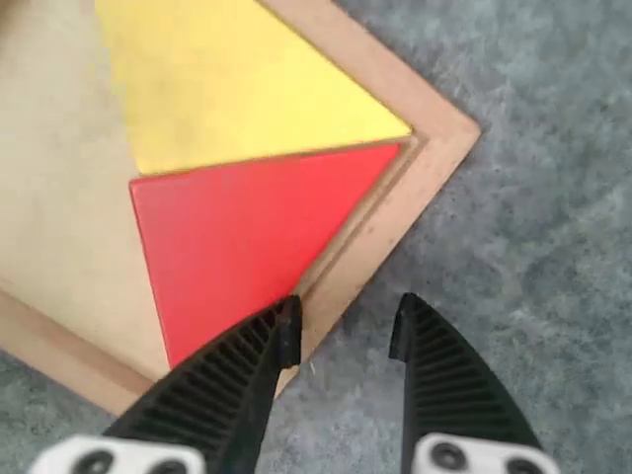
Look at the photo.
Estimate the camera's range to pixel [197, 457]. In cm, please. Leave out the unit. 7.1
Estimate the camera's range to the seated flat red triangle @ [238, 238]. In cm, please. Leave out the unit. 11.9
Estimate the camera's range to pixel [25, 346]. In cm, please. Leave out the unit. 13.0
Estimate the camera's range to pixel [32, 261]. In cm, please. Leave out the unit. 12.4
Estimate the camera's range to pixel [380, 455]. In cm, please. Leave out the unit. 13.8
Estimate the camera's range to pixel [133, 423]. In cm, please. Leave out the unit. 7.9
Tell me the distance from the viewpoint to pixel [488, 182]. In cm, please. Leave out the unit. 12.0
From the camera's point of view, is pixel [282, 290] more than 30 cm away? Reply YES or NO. NO.
